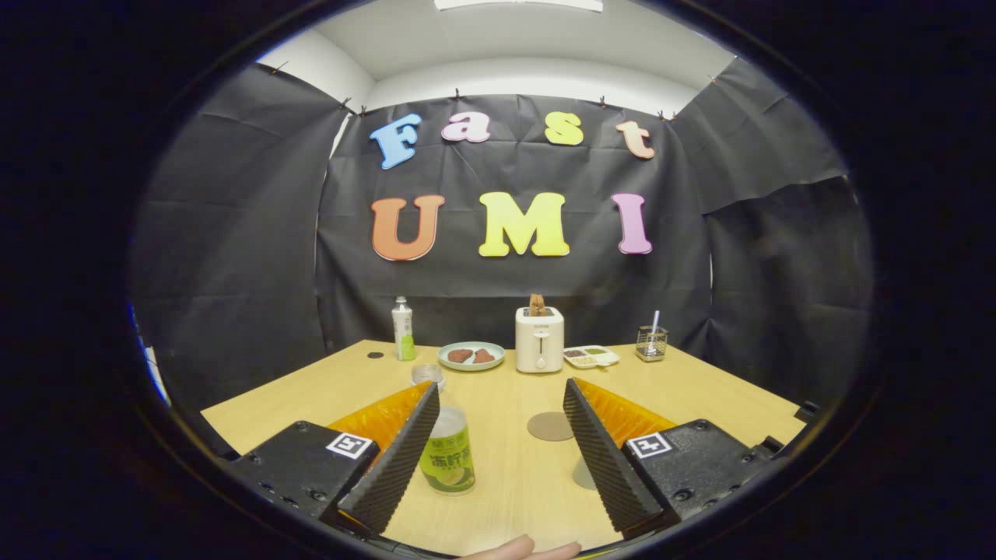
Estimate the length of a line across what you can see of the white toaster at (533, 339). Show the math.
Physical size ≈ 11.7 cm
Opposite edges: (516, 339), (563, 339)
Apparent size = 563 − 516 = 47 px
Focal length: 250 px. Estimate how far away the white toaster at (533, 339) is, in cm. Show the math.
Distance from the camera = focal length × physical size / apparent size = 250 × 11.7 / 47 = 62.2 cm
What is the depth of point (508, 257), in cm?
91.8
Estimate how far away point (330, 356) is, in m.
0.609
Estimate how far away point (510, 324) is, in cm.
89.9
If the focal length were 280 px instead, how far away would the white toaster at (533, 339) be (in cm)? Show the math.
Distance from the camera = focal length × physical size / apparent size = 280 × 11.7 / 47 = 69.7 cm
